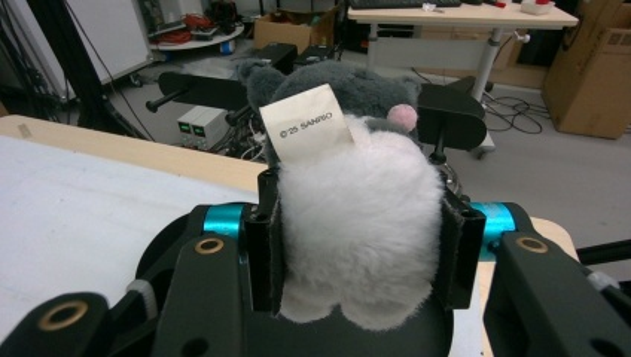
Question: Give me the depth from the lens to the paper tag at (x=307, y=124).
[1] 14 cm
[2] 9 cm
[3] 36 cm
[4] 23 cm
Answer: 2

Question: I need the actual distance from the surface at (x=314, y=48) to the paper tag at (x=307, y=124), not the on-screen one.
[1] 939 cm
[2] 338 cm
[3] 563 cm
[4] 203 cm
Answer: 4

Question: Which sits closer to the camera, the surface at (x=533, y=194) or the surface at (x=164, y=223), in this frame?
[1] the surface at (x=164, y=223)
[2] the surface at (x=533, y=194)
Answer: 1

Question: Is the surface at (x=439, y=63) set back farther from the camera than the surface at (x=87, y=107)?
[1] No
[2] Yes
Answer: 2

